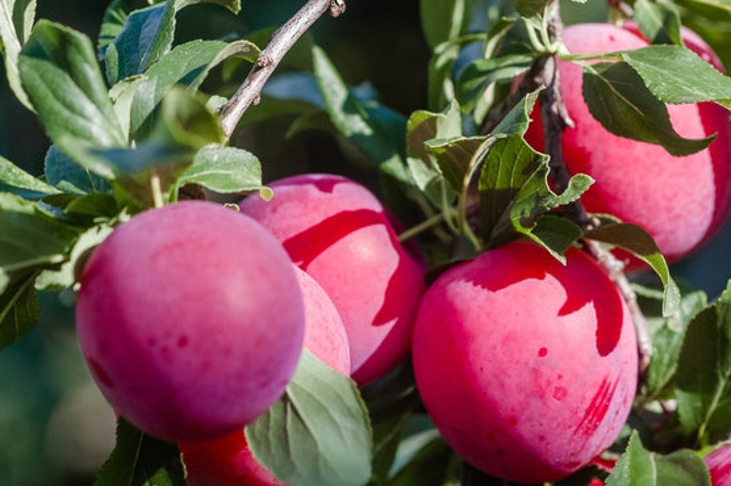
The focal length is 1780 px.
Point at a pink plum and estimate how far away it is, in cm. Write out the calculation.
Location: (525, 360)
Opposite edges: (493, 250), (559, 476)
Apparent size = √((559 − 493)² + (476 − 250)²) = 235 px
True size ≈ 4.5 cm
Distance = focal length × true size ÷ apparent size = 1780 × 4.5 ÷ 235 = 34.1 cm
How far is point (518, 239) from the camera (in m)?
0.35
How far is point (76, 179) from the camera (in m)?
0.31
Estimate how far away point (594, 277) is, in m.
0.35
